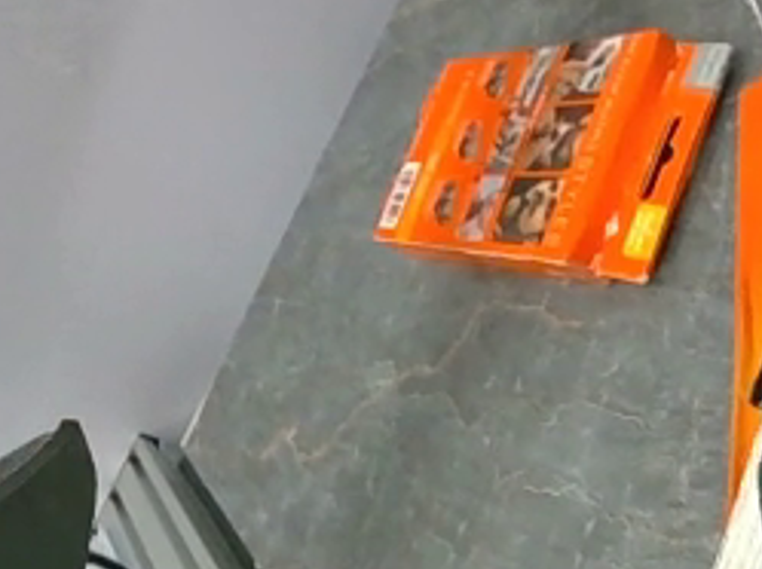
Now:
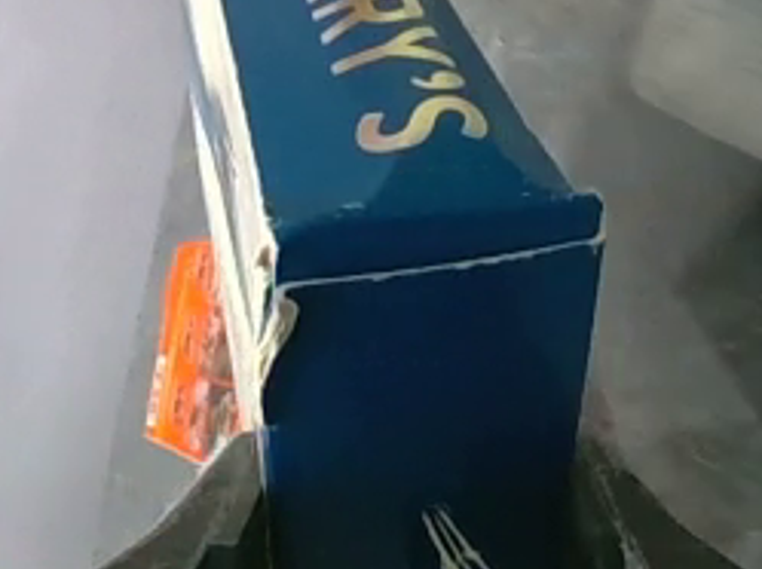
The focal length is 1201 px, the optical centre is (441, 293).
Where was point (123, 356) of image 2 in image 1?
[280, 194]
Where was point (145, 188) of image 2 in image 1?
[347, 33]
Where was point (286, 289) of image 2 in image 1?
moved
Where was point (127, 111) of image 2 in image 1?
out of view
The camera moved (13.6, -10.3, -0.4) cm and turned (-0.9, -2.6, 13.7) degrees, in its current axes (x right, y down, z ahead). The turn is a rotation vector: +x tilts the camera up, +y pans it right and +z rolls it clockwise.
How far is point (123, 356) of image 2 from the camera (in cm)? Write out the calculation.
Match in image 1: (280, 194)
Lens distortion: small
With the camera's turn undone = (280, 194) rotated by (0.9, 2.6, -13.7) degrees = (314, 210)
Shift in x = 314 - 123 = 191 px
Pixels from centre = 314 - 441 = -127 px
Depth = (focal length × move right - pixels from centre × move ahead) / shift = (1201 × 13.6 - (-127) × (-0.4)) / 191 = (16333.6 - 50.8) / 191 = 16282.8 / 191 = 85.3 cm
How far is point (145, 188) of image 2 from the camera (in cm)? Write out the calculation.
Match in image 1: (347, 33)
Lens distortion: small
With the camera's turn undone = (347, 33) rotated by (0.9, 2.6, -13.7) degrees = (340, 38)
Shift in x = 340 - 145 = 195 px
Pixels from centre = 340 - 441 = -101 px
Depth = (focal length × move right - pixels from centre × move ahead) / shift = (1201 × 13.6 - (-101) × (-0.4)) / 195 = (16333.6 - 40.4) / 195 = 16293.2 / 195 = 83.6 cm
